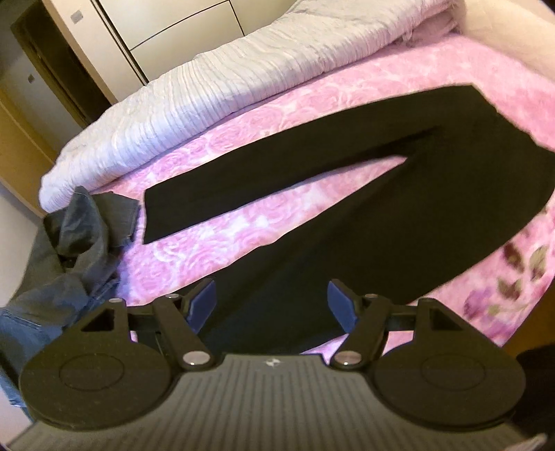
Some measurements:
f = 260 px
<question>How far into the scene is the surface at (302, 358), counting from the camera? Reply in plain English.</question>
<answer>The depth at the surface at (302, 358) is 6.3 centimetres.</answer>
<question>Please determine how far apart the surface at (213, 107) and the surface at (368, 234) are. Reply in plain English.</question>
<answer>From the surface at (213, 107) to the surface at (368, 234) it is 57.0 centimetres.</answer>
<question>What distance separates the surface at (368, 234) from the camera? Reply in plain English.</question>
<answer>From the lens, the surface at (368, 234) is about 41.0 centimetres away.</answer>
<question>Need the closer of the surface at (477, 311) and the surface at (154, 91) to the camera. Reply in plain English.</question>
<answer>When the surface at (477, 311) and the surface at (154, 91) are compared by distance to the camera, the closer is the surface at (477, 311).</answer>
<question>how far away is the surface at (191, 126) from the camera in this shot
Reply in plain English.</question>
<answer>The surface at (191, 126) has a depth from the camera of 70.2 centimetres.</answer>
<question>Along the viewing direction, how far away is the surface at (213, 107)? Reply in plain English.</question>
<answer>The surface at (213, 107) lies at roughly 68.6 centimetres from the camera.</answer>
